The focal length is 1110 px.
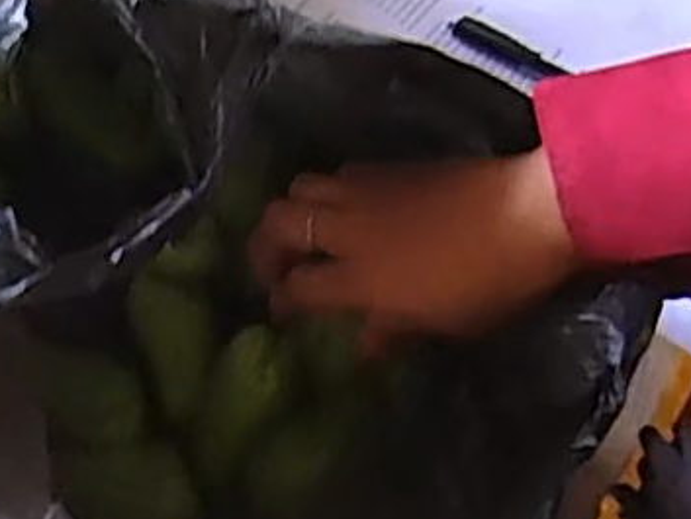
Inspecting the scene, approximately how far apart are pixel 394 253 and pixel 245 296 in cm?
10.0

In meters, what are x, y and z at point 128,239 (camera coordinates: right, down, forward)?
(-0.061, -0.006, 0.307)

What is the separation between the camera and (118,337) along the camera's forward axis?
50.1 centimetres

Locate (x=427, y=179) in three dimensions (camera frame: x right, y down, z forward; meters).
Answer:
(0.032, -0.032, 0.437)

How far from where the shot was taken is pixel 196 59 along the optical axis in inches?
13.47

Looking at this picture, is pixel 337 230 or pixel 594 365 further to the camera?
pixel 337 230

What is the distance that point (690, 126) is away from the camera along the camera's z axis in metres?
0.397

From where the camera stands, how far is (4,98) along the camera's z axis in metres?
0.511

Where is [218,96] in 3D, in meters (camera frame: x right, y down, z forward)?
(-0.040, -0.051, 0.344)

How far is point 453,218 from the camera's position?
0.421 metres

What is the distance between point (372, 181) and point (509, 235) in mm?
65

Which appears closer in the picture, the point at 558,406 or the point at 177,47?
the point at 177,47

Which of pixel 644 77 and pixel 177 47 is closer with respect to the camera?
pixel 177 47

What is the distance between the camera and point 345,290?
1.447 ft

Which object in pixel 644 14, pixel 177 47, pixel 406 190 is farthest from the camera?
pixel 644 14

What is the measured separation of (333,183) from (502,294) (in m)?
0.084

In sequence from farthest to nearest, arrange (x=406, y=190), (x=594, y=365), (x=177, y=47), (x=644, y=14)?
1. (x=644, y=14)
2. (x=406, y=190)
3. (x=594, y=365)
4. (x=177, y=47)

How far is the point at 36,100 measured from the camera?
51.9 cm

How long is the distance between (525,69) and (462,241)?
0.197m

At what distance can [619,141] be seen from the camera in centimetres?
39.9

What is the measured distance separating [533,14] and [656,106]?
20.5 centimetres

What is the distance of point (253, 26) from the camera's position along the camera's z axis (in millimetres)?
357

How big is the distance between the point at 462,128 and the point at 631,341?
4.25 inches
